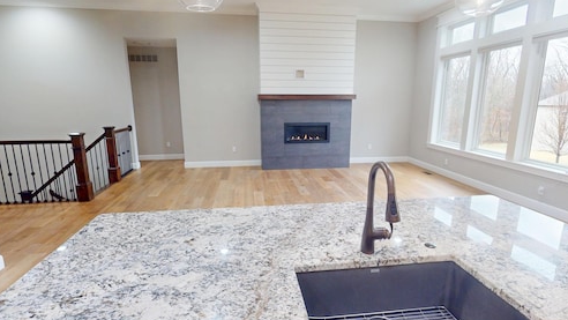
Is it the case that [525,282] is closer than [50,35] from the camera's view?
Yes

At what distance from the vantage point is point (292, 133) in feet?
19.5

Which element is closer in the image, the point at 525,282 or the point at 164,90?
the point at 525,282

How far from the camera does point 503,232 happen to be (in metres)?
1.22

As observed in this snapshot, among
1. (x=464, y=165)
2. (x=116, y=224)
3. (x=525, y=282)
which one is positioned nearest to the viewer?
(x=525, y=282)

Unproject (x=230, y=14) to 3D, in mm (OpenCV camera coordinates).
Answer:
(-989, -2682, 5706)

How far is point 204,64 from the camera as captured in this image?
228 inches

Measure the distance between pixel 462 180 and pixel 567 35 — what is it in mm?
2339

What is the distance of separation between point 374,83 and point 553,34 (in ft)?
10.0

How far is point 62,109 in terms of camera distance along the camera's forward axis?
5587 millimetres

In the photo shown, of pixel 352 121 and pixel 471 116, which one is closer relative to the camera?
pixel 471 116

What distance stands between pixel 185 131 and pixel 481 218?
5.46m

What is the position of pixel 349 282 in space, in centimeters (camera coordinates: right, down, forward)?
(23, 43, 106)

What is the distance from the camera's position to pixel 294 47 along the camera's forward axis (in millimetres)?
5604

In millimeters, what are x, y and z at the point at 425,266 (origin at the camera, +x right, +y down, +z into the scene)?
(508, 382, 1086)

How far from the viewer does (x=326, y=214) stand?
1.45 metres

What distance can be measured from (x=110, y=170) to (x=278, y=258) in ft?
16.3

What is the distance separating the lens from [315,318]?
107 centimetres

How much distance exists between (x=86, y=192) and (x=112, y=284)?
394 centimetres

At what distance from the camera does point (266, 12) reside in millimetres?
5382

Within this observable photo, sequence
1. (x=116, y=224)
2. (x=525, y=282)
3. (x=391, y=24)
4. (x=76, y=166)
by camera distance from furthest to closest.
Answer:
(x=391, y=24) → (x=76, y=166) → (x=116, y=224) → (x=525, y=282)

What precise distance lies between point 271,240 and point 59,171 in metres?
5.74

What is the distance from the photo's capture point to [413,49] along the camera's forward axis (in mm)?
6246
